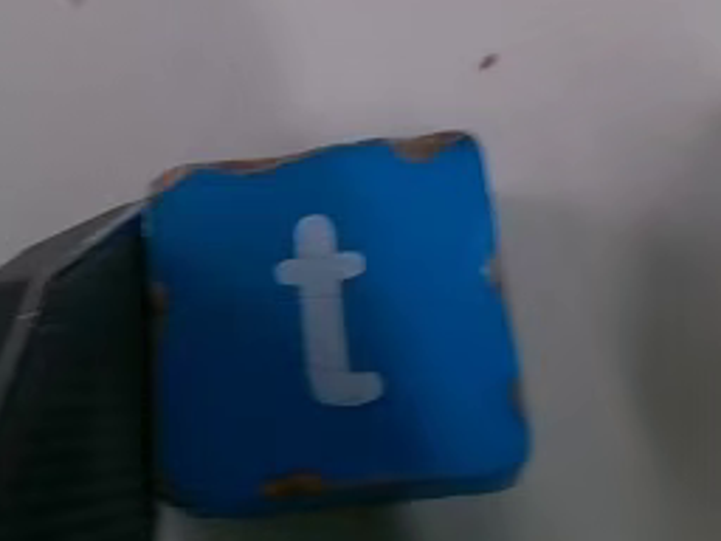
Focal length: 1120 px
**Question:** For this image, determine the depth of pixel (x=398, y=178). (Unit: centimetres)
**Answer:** Looks like 9.7 cm.

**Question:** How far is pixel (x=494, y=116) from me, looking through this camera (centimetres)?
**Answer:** Estimated at 11.4 cm.

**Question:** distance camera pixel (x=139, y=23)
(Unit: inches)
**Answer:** Pixel (x=139, y=23) sits about 4.8 in away.

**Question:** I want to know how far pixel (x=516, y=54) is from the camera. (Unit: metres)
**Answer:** I'd estimate 0.116 m.

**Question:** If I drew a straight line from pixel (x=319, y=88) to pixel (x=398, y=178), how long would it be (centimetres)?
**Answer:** roughly 2.5 cm

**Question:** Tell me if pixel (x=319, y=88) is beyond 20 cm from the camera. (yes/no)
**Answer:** No

